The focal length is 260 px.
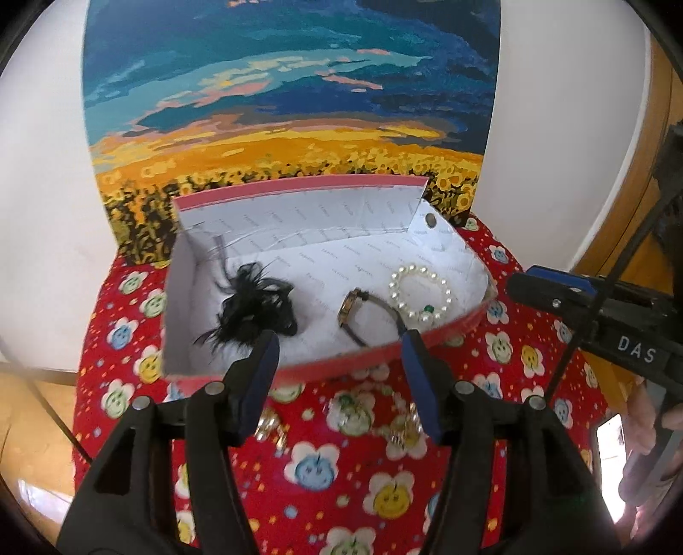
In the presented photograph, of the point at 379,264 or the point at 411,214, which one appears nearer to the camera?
the point at 379,264

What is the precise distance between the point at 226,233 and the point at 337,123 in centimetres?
16.4

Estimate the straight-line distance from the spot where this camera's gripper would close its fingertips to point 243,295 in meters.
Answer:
0.08

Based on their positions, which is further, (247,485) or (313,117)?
(313,117)

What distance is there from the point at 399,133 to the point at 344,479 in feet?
1.08

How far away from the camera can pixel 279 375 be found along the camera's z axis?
0.16 metres

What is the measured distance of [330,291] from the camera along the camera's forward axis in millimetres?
258

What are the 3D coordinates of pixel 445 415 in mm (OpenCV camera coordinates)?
(33, 43, 66)

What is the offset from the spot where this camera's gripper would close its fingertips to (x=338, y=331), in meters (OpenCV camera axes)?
(0.001, 0.017, 0.096)

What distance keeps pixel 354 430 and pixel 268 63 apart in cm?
32.1

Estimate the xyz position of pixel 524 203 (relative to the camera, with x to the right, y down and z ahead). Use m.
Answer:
(0.405, -0.150, 0.448)

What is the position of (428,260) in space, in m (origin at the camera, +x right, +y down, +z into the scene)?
(0.110, -0.014, 0.303)

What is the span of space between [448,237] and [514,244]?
1.312ft

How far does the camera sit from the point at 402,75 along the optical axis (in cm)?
21.5

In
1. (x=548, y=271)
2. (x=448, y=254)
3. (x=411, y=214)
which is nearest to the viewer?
(x=548, y=271)

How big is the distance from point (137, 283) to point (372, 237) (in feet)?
0.98

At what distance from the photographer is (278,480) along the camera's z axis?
0.14 metres

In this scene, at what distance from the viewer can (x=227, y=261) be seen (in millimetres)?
279

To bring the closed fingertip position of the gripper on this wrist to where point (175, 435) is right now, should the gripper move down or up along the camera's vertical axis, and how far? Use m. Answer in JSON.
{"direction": "down", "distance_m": 0.017}

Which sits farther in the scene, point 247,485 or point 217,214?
point 217,214

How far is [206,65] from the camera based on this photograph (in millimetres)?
164

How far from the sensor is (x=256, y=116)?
0.21 m

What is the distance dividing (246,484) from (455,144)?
40.6cm

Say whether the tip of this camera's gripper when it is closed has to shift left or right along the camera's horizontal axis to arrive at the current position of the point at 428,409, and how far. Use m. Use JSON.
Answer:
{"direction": "right", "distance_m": 0.030}

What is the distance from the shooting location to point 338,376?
0.20m

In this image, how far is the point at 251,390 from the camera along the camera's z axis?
0.252 feet

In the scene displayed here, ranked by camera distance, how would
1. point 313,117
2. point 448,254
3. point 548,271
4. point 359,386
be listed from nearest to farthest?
point 548,271 → point 359,386 → point 313,117 → point 448,254
